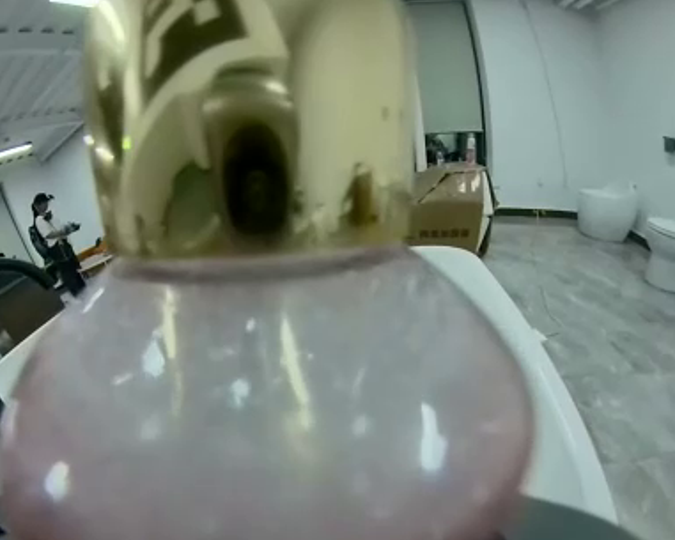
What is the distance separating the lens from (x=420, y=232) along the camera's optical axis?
199.1 centimetres

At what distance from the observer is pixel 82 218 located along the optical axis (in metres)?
3.828

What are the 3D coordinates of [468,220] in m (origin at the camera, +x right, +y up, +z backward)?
(0.929, 0.368, -1.898)

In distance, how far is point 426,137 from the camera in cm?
316.6

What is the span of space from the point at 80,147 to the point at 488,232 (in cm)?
594.5

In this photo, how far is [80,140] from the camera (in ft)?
10.762

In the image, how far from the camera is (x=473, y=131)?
306.5cm

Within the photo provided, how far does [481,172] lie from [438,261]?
1501 mm

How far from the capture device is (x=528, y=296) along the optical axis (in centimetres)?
150.5

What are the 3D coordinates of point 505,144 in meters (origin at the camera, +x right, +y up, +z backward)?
(1.965, 1.501, -2.928)

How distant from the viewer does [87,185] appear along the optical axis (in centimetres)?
357.6

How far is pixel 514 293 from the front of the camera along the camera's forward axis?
1.547 m

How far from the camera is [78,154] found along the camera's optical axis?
11.026 feet

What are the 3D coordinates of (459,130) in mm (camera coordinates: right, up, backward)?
(1471, 1682, -3084)
